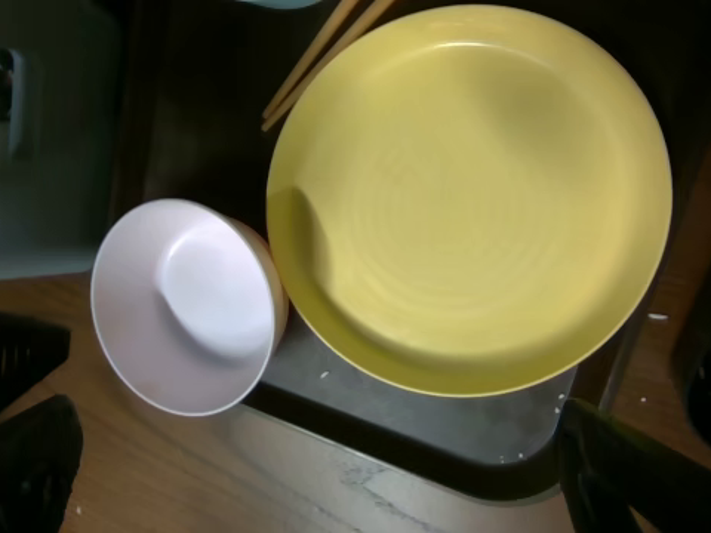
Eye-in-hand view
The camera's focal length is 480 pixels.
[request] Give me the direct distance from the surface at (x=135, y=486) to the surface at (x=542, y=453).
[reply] Roughly 11.0 in.
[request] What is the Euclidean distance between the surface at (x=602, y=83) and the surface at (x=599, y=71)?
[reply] Somewhere around 0.2 in.
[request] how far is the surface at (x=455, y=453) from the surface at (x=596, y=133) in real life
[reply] Close to 7.0 in.
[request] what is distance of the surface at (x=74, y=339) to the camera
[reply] Depth: 13.4 in.
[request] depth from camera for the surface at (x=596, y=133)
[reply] Depth: 9.1 in.
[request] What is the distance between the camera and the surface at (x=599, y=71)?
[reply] The depth is 8.7 in.
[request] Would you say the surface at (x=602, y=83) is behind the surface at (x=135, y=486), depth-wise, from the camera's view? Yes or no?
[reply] No.
